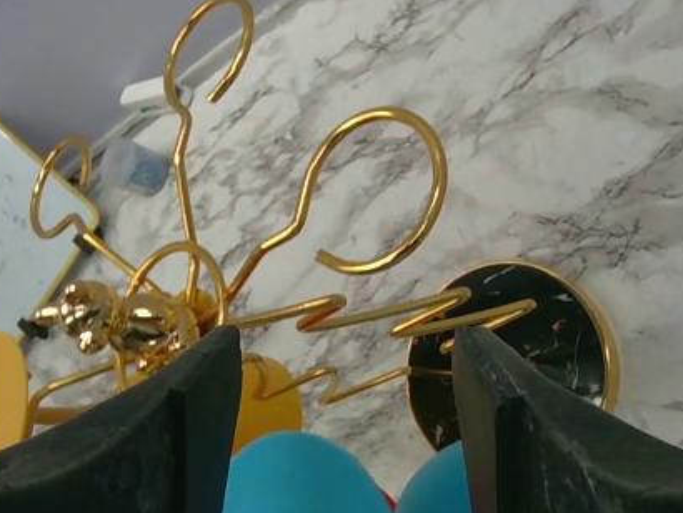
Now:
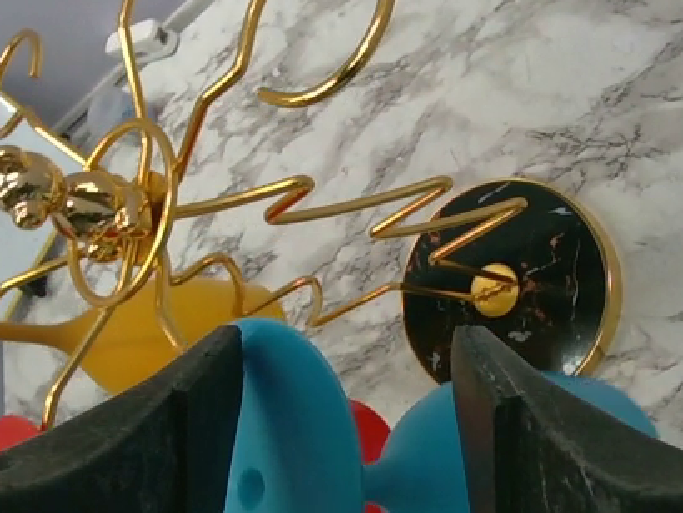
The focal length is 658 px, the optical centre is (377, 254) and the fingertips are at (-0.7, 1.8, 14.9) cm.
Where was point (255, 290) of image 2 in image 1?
[278, 377]
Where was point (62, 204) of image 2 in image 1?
[121, 328]
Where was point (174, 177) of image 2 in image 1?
[224, 304]
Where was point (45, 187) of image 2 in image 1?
[106, 313]
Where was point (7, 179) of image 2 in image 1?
[74, 308]
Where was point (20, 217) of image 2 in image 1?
[85, 343]
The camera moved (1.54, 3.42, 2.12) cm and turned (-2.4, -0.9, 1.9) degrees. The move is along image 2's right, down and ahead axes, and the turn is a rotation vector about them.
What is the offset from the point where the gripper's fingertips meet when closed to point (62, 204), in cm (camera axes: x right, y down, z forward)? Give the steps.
Same point in image 1: (121, 328)
Lens distortion: small
With the camera's turn undone = (121, 328) rotated by (2.4, 0.9, -1.9) degrees = (136, 308)
Parallax in y = 308 − 204 = 104 px
Pixels from centre = 308 − 254 = 54 px
Depth = (focal length × move down − pixels from centre × move ahead) ÷ parallax = (658 × 3.42 − 54 × 2.12) ÷ 104 = (2250.36 − 114.48) ÷ 104 = 2135.88 ÷ 104 = 20.5 cm
Right of the camera = (x − centre x) × depth ÷ focal length = (62 − 377) × 20.5 ÷ 658 = -9.8 cm
Down from the camera = (y − centre y) × depth ÷ focal length = (204 − 254) × 20.5 ÷ 658 = -1.6 cm
From the fingertips = (right, down, depth) − fingertips = (-9.8, -1.6, 20.5) − (-0.7, 1.8, 14.9) = (-9.1, -3.4, 5.6) cm
If I closed now, would that point be between the fingertips? no
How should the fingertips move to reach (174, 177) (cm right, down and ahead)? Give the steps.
Same point in image 1: (224, 304)
Lens distortion: small
With the camera's turn undone = (224, 304) rotated by (2.4, 0.9, -1.9) degrees = (236, 281)
Parallax in y = 281 − 177 = 104 px
Pixels from centre = 281 − 254 = 27 px
Depth = (focal length × move down − pixels from centre × move ahead) ÷ parallax = (658 × 3.42 − 27 × 2.12) ÷ 104 = (2250.36 − 57.24) ÷ 104 = 2193.12 ÷ 104 = 21.1 cm
Right of the camera = (x − centre x) × depth ÷ focal length = (174 − 377) × 21.1 ÷ 658 = -6.5 cm
Down from the camera = (y − centre y) × depth ÷ focal length = (177 − 254) × 21.1 ÷ 658 = -2.5 cm
From the fingertips = (right, down, depth) − fingertips = (-6.5, -2.5, 21.1) − (-0.7, 1.8, 14.9) = (-5.8, -4.3, 6.2) cm
If I closed now, would that point be between the fingertips? no
